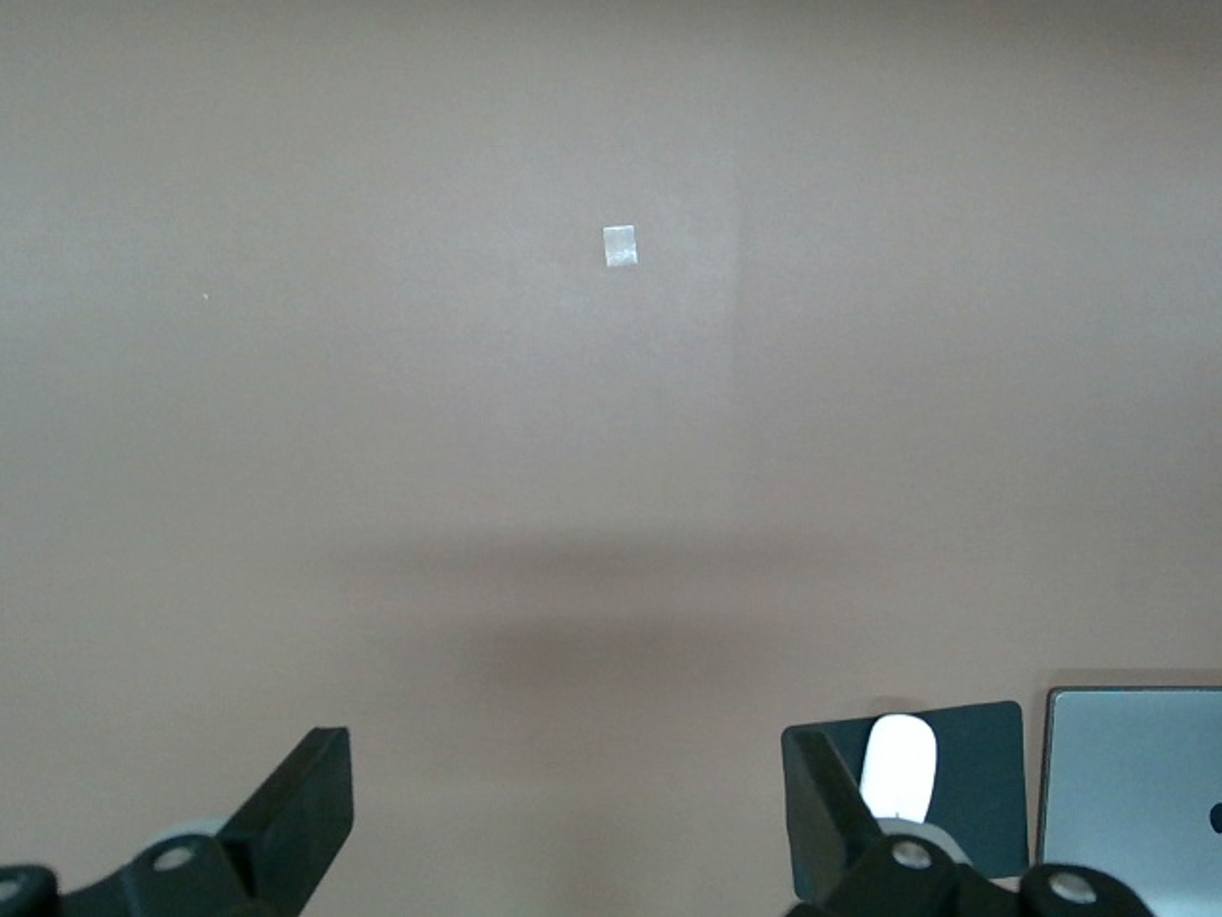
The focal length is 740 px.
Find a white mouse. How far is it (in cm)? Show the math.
Position in the image: (902, 753)
Edge pixels: (892, 817), (907, 715)
Size in the image = sqrt((907 - 892)**2 + (817 - 715)**2) = 103 px
Actual size ~ 8.9 cm
Depth = focal length * actual size / size in the image = 740 * 8.9 / 103 = 63.9 cm
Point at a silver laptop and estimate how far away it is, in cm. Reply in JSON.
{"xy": [1131, 807], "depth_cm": 63.1}
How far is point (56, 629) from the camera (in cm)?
61.2
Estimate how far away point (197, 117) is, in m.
0.562
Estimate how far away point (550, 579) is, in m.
0.610
